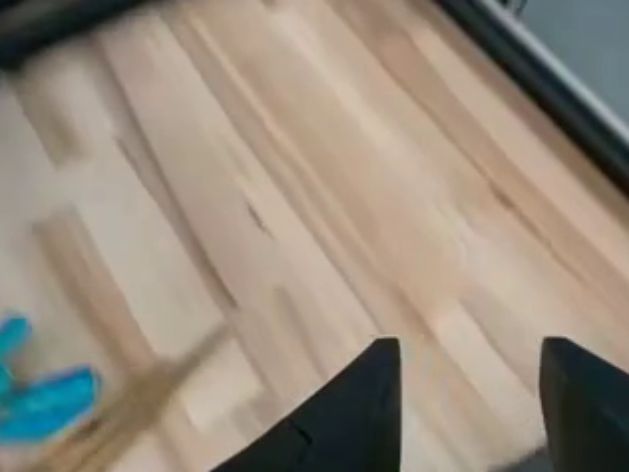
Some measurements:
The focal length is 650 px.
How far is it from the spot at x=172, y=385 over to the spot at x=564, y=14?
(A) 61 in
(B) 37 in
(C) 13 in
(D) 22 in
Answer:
A
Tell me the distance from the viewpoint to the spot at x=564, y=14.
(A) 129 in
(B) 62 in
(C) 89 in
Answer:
B
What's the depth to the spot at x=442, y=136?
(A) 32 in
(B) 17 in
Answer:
B
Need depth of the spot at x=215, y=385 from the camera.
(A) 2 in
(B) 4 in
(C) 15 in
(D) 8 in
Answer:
C
